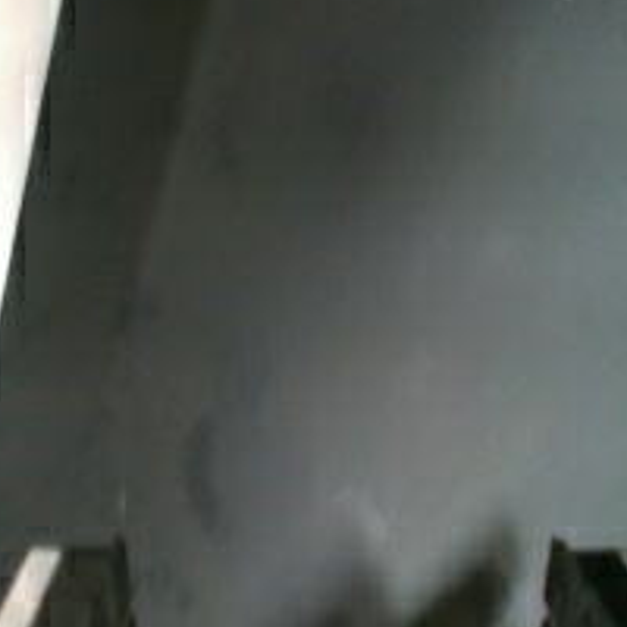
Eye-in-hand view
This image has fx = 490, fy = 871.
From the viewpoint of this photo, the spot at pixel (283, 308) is 14.9cm away.
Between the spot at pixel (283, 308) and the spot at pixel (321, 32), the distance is 4.6cm.
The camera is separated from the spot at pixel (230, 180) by 14.2cm.
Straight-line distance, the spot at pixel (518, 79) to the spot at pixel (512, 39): 0.6cm.
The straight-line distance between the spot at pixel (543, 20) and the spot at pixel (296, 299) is 7.8cm.
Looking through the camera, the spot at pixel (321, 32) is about 13.3cm away.
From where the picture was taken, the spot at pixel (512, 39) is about 13.1cm away.
